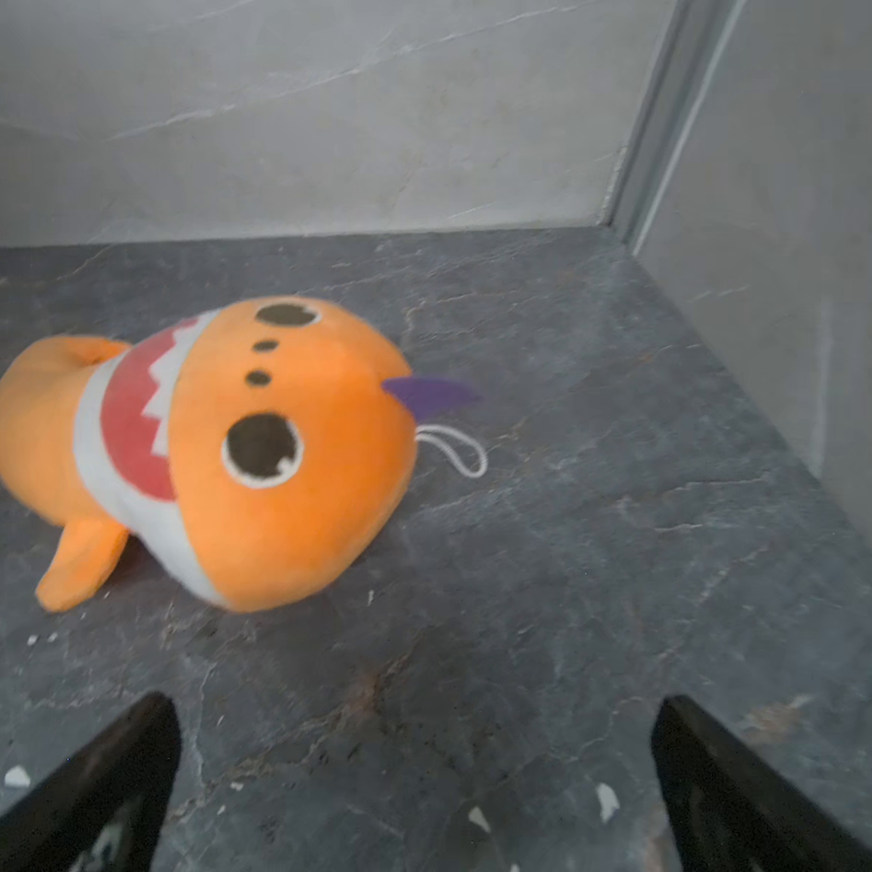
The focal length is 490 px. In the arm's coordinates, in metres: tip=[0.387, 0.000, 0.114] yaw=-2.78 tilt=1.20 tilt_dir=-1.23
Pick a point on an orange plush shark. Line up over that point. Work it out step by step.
Orange plush shark: pixel (224, 440)
Where the gripper would land: (394, 803)
Error right in the picture ~ -0.058 m
Error up in the picture ~ 0.075 m
Picture right, in the arm's axes = (cos(yaw), sin(yaw)) = (cos(-2.78), sin(-2.78)) = (-0.935, -0.354)
Picture up, in the arm's axes = (-sin(yaw), cos(yaw)) = (0.354, -0.935)
Move = error right * picture right + error up * picture up = -0.058 * (-0.935, -0.354) + 0.075 * (0.354, -0.935) = (0.081, -0.050) m
Goal = tip + move = (0.387, 0.000) + (0.081, -0.050) = (0.468, -0.050) m
Distance to move = sqrt(0.081**2 + (-0.050)**2) = 0.095 m
Already lined up (within 0.02 m)? 0.095 >= 0.02, so no
